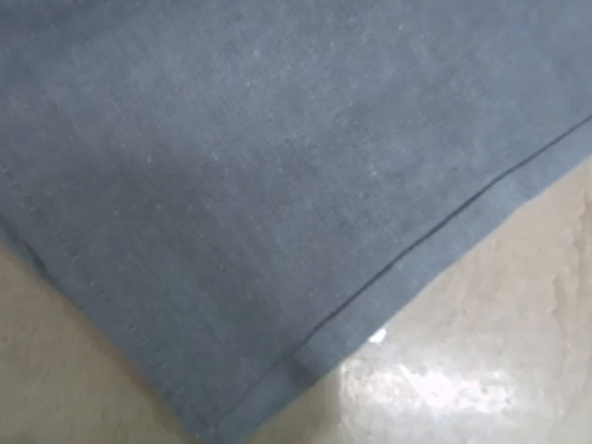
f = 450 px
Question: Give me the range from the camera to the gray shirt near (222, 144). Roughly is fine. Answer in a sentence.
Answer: The gray shirt near (222, 144) appears at a camera distance of 9 centimeters.

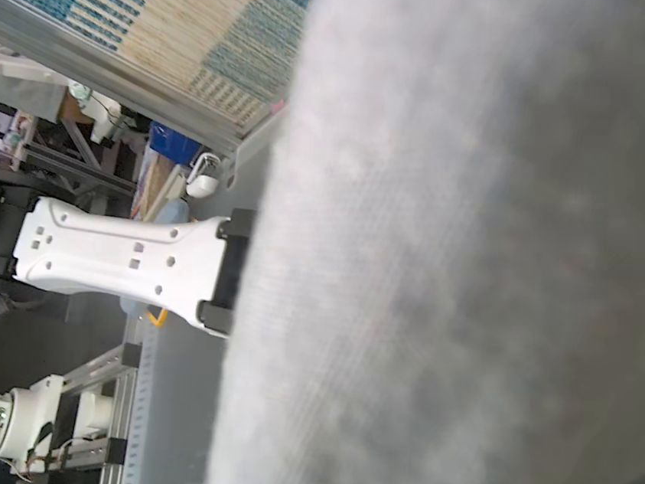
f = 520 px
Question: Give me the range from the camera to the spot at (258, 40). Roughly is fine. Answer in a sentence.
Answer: The spot at (258, 40) appears at a camera distance of 56 centimeters.

